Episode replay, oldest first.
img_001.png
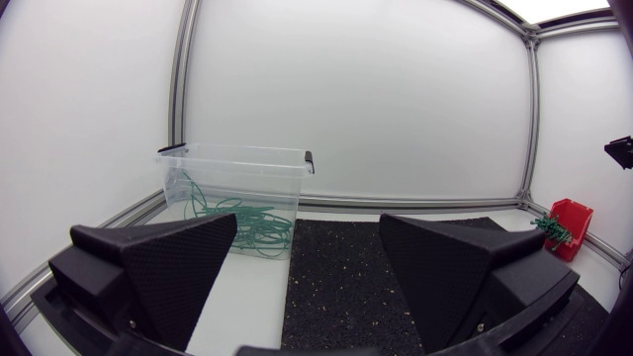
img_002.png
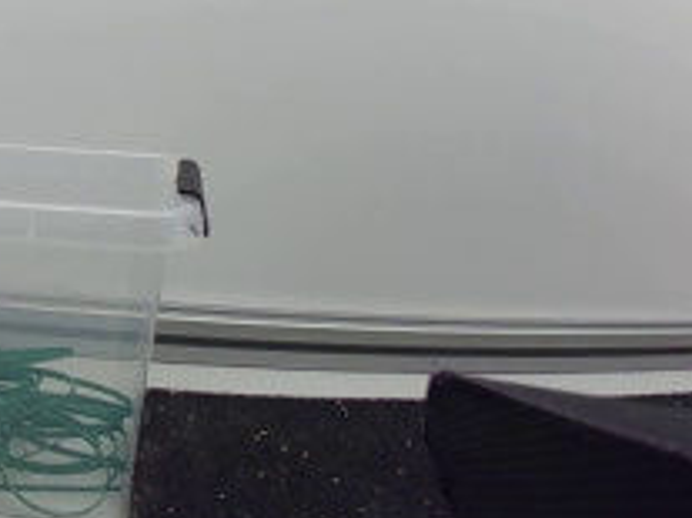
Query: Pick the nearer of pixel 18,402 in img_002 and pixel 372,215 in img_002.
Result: That's pixel 18,402 in img_002.
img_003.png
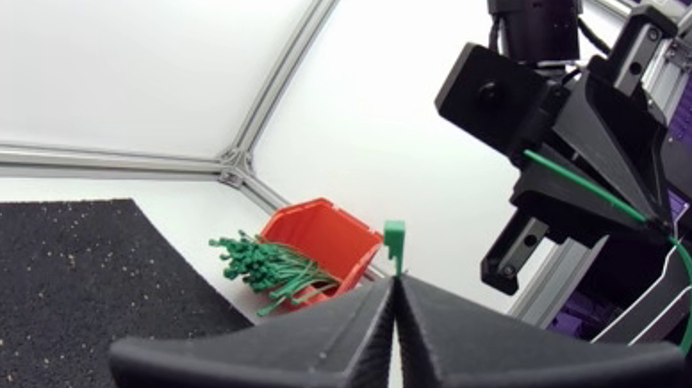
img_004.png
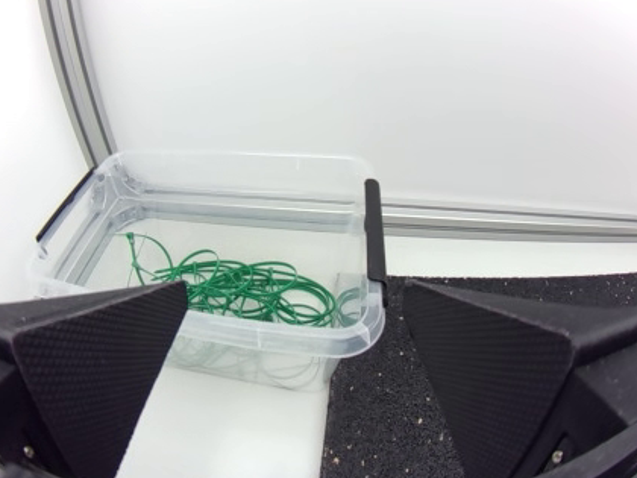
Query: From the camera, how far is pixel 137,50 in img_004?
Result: 35.9 cm from the camera.
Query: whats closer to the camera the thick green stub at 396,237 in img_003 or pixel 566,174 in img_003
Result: The thick green stub at 396,237 in img_003, by the look of it.
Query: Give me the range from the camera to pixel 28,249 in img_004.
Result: About 33.0 cm.
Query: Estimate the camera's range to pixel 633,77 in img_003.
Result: It's 14.6 cm away.
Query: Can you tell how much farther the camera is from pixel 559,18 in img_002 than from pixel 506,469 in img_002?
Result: Estimated 55.4 cm.
